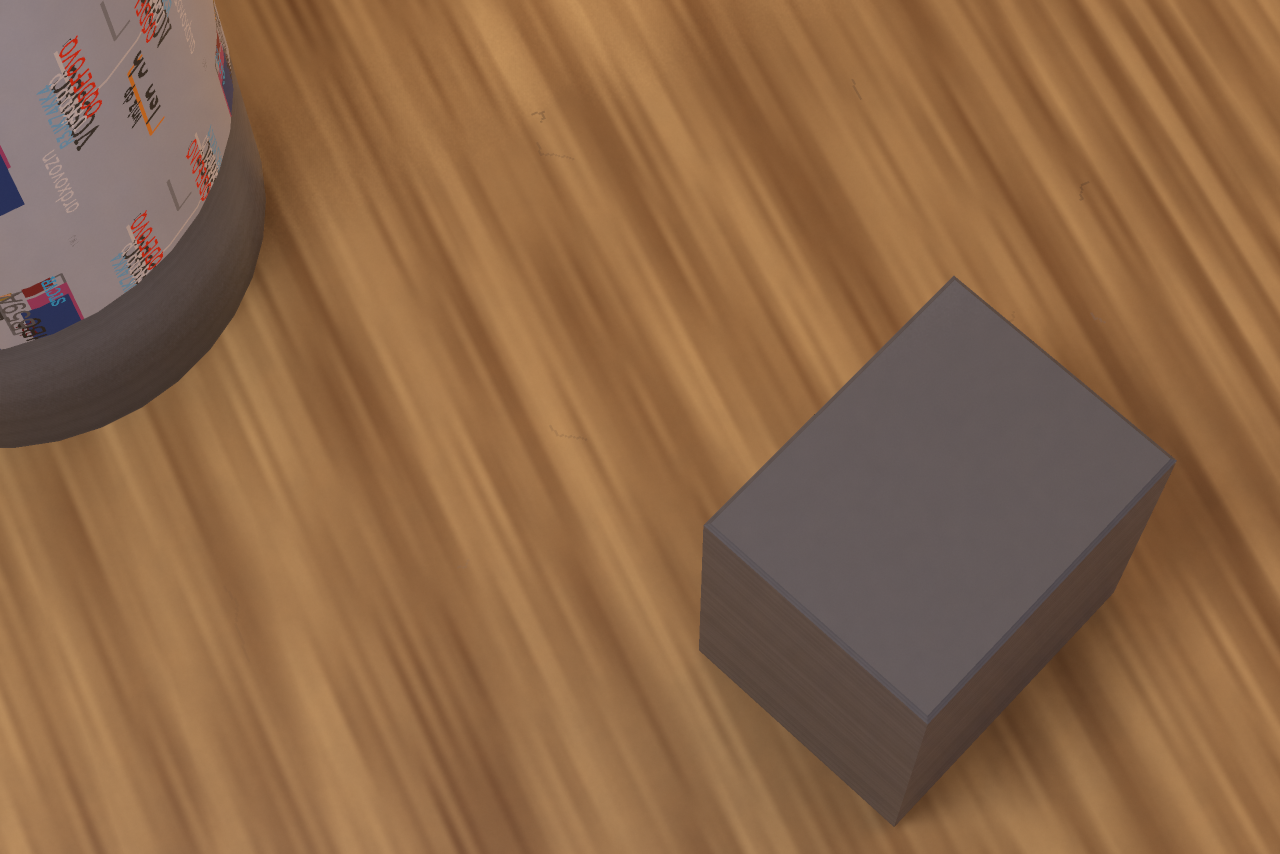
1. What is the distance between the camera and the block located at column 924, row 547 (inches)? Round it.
16 in
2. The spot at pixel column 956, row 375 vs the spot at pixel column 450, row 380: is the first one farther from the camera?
no
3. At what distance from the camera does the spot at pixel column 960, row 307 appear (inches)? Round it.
16 in
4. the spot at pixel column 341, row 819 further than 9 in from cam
yes
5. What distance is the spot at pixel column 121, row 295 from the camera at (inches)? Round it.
17 in
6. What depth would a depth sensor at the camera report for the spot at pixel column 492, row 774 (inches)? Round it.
18 in
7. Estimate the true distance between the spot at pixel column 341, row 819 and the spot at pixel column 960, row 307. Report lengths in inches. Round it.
5 in
